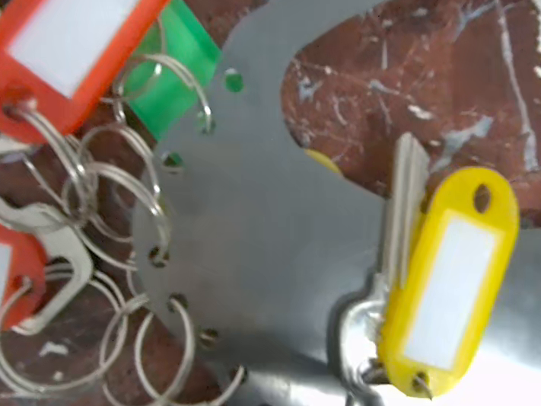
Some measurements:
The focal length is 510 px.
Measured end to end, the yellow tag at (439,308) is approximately 49mm.
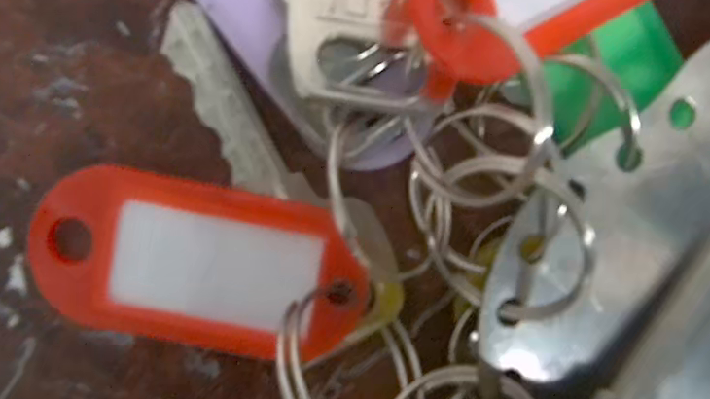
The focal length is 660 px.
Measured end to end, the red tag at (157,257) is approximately 50mm.
